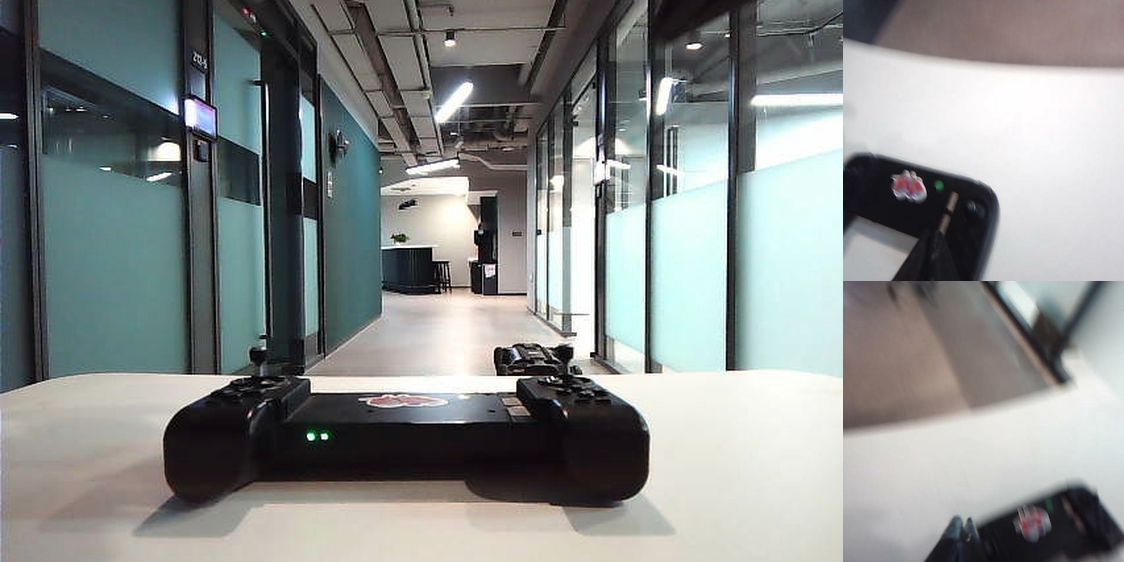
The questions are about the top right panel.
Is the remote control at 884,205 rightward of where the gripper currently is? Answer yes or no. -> No.
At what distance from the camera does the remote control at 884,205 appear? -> 0.323 meters.
